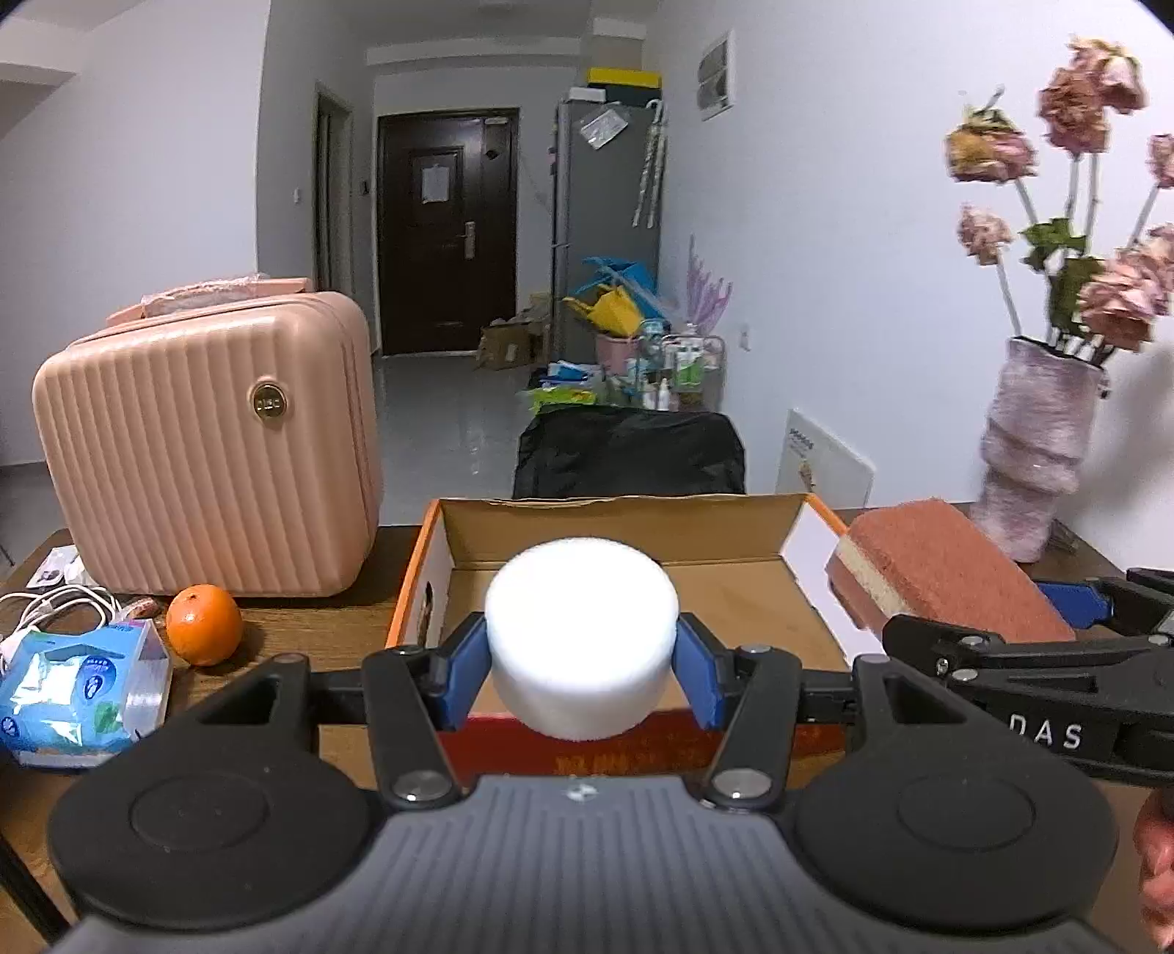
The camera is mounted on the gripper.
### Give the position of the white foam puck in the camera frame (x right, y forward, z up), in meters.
(-0.001, 0.135, -0.036)

